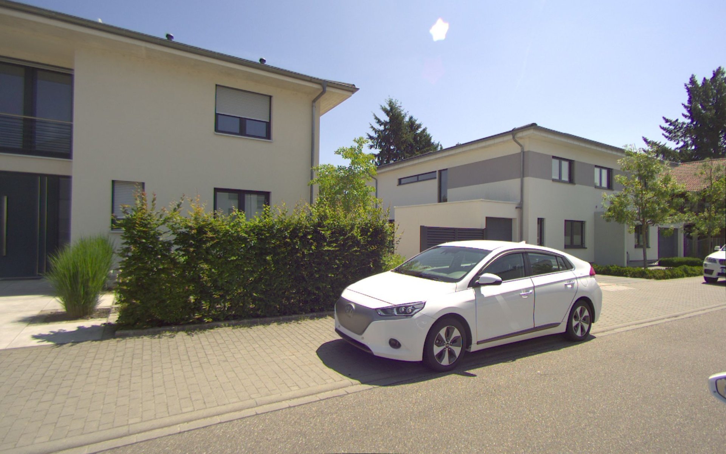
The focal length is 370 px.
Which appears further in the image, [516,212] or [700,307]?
[516,212]

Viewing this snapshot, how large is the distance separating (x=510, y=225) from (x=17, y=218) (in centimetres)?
1817

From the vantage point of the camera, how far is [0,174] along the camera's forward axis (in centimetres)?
910

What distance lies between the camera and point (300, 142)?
468 inches

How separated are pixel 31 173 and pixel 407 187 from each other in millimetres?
19727

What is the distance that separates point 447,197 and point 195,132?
15325 millimetres

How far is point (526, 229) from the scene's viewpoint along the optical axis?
1783cm

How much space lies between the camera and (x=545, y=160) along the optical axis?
18631 mm

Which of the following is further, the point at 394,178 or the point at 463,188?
the point at 394,178

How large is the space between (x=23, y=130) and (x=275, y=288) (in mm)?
7989

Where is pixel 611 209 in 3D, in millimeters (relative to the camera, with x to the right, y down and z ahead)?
(11331, -880, 17183)

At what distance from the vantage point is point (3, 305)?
6424 millimetres

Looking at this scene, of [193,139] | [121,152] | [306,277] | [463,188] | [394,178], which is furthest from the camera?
[394,178]

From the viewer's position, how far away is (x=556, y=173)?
19508 mm

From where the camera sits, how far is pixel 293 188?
1179cm

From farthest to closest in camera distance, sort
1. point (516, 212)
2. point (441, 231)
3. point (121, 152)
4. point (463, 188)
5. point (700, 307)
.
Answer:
1. point (463, 188)
2. point (516, 212)
3. point (441, 231)
4. point (121, 152)
5. point (700, 307)

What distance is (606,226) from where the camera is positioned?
797 inches

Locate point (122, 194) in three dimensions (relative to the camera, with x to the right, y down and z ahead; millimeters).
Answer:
(-6265, -881, 9589)

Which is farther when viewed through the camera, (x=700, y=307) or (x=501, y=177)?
(x=501, y=177)

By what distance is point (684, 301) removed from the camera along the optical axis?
895 cm

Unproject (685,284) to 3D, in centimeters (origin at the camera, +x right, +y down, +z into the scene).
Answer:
(1022, 169, 1189)

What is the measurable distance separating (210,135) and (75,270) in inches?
212

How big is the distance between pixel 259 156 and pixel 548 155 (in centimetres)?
1458
